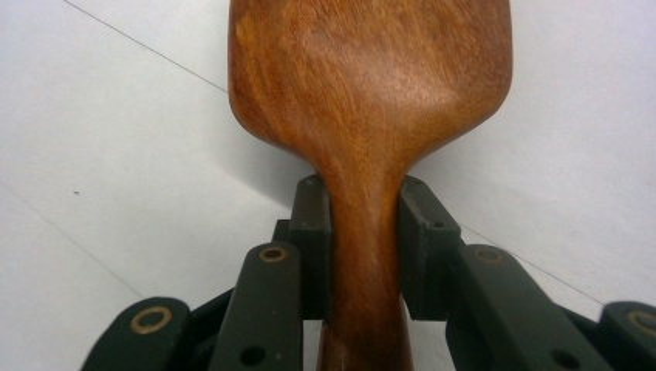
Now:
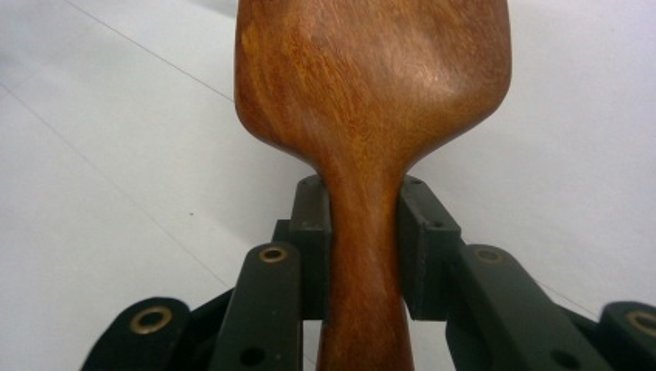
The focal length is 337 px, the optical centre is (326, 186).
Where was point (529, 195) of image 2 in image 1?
[513, 142]
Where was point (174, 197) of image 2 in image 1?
[53, 171]
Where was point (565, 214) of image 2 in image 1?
[557, 164]
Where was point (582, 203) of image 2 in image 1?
[579, 149]
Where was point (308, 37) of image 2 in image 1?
moved
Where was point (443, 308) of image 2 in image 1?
on the gripper
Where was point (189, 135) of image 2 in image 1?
[67, 84]
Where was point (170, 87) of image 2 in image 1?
[35, 15]
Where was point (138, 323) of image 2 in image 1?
on the gripper
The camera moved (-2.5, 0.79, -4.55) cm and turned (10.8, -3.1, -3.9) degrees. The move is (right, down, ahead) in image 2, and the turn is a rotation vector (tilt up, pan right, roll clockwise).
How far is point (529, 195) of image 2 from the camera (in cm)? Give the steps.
Same point in image 1: (513, 142)
Lens distortion: small
With the camera's turn undone = (513, 142) rotated by (-10.8, 3.1, 3.9) degrees = (537, 219)
Shift in y = 219 - 195 = 24 px
Pixels from centre = 219 - 186 = 33 px
Depth = (focal length * move down - pixels from centre * move ahead) / shift = (337 * 0.79 - 33 * (-4.55)) / 24 = (266.23 - (-150.15)) / 24 = 416.38 / 24 = 17.3 cm
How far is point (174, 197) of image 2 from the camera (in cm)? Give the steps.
Same point in image 1: (53, 171)
Lens distortion: small
With the camera's turn undone = (53, 171) rotated by (-10.8, 3.1, 3.9) degrees = (80, 217)
Shift in x = 80 - 174 = -94 px
Pixels from centre = 80 - 326 = -246 px
Depth = (focal length * move right - pixels from centre * move ahead) / shift = (337 * (-2.5) - (-246) * (-4.55)) / (-94) = (-842.5 - 1119.3) / (-94) = -1961.8 / (-94) = 20.9 cm
